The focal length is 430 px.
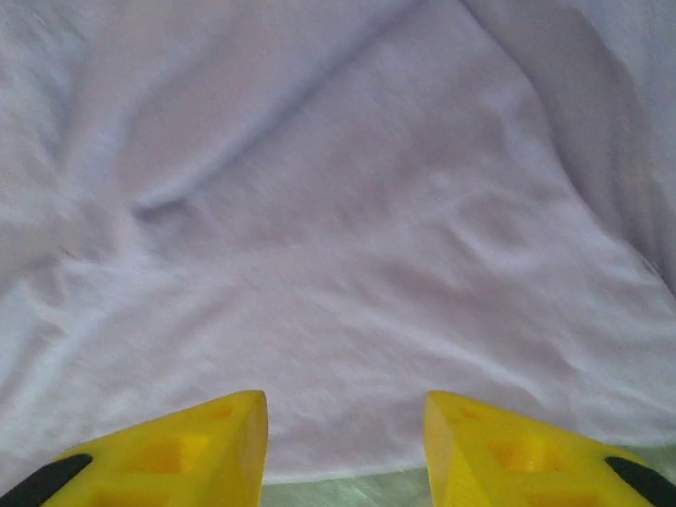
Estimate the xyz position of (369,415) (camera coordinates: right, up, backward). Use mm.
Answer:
(15, -78, -206)

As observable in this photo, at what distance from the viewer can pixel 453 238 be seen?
0.161 meters

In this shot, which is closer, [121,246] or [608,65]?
[608,65]

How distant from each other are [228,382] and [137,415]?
64mm

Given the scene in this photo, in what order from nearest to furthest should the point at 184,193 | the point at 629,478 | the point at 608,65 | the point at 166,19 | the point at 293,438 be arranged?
the point at 629,478 → the point at 608,65 → the point at 166,19 → the point at 184,193 → the point at 293,438

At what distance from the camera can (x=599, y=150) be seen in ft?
0.453

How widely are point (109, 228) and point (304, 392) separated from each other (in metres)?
0.118

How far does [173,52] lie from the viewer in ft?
0.514

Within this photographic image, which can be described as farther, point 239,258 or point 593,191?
point 239,258

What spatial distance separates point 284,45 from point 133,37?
59 millimetres

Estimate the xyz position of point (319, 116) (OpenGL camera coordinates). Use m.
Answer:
(-0.006, 0.050, -0.154)

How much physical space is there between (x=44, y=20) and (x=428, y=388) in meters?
0.215

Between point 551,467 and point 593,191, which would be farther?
point 593,191

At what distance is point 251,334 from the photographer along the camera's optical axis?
0.659 feet

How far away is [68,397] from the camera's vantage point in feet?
0.809

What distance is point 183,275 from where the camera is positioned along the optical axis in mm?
195

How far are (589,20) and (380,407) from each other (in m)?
0.171

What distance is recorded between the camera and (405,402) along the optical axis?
19.8cm

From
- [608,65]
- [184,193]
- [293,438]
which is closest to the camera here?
[608,65]

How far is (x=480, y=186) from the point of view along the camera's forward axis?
15.2 cm

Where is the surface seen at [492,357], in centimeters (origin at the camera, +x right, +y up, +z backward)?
(6.5, -4.4, -17.8)

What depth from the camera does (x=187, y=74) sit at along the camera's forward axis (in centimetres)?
15.9
